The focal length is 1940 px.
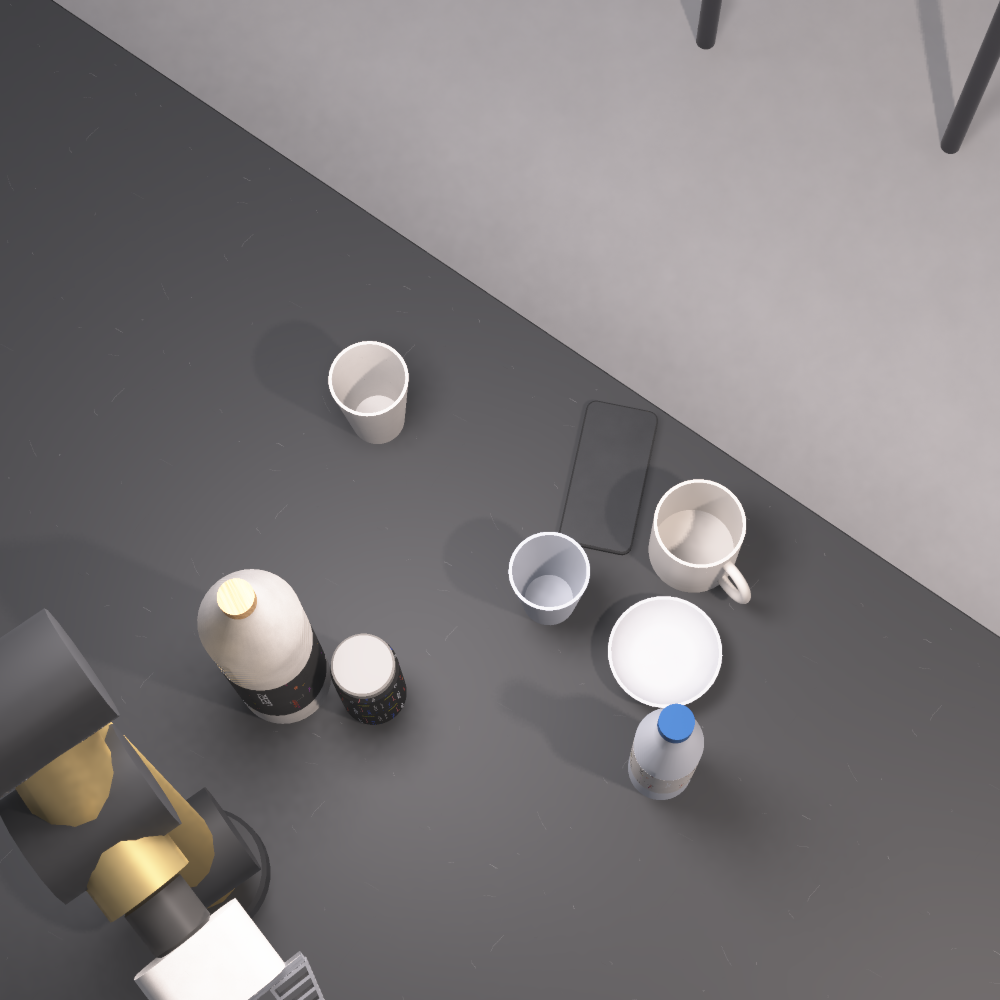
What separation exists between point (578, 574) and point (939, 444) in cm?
96.8

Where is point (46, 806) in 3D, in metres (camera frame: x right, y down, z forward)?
(-0.307, 0.207, 1.313)

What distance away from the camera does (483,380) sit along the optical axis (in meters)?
1.928

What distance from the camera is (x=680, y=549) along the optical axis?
1.868 meters

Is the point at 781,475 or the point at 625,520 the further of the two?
the point at 781,475

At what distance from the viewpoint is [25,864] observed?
1796mm

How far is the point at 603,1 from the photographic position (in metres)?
2.823

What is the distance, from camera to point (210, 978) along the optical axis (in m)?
1.346

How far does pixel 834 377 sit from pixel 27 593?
122.1cm

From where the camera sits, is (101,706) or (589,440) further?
(589,440)

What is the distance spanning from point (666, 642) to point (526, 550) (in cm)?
17.0

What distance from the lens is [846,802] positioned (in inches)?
70.77

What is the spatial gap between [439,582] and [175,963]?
23.63 inches

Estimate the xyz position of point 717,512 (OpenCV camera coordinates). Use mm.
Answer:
(209, 12, 1862)

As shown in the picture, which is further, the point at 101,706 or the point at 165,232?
the point at 165,232

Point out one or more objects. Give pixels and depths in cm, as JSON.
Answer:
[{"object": "bowl", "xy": [665, 651], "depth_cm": 183.9}, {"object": "bottle", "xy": [264, 645], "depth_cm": 159.1}]

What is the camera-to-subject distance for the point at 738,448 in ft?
8.584

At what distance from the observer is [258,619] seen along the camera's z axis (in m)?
1.571
